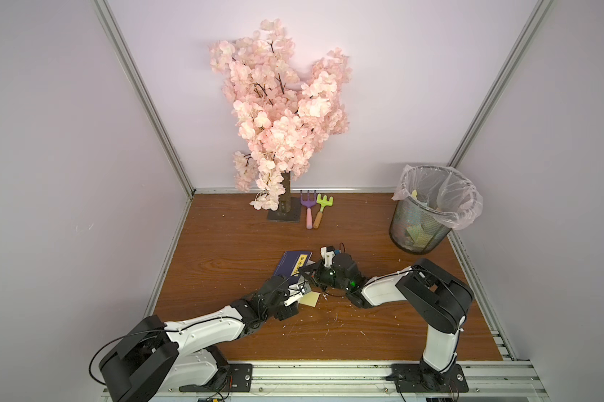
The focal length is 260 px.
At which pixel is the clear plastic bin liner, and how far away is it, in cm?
(445, 194), 94.9 cm
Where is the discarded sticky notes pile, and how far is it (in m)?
(421, 239), 0.917 m
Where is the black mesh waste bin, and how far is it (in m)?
(414, 228), 0.941 m
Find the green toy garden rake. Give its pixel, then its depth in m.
(323, 203), 1.187 m
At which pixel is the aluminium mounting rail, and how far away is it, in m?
(275, 389), 0.740 m
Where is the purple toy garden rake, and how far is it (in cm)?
(308, 203), 118.7 cm
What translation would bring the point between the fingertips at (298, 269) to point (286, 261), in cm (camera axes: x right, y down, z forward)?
-4.7, -1.1, 7.5
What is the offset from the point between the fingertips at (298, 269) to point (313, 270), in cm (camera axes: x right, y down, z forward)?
4.6, -1.5, -9.0
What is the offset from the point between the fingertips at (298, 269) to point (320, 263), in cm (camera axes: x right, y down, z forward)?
6.8, -3.4, -7.5
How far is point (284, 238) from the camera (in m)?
1.081
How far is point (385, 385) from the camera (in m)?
0.740
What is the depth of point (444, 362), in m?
0.601
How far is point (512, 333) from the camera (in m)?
0.865
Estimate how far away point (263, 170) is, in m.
0.745
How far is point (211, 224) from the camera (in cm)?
113.9
